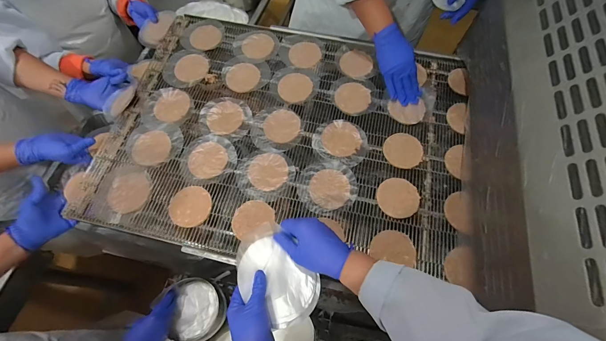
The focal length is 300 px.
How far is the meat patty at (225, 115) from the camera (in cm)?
70.0
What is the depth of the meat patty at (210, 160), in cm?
65.1
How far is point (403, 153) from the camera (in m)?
0.657
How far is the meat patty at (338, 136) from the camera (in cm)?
67.3
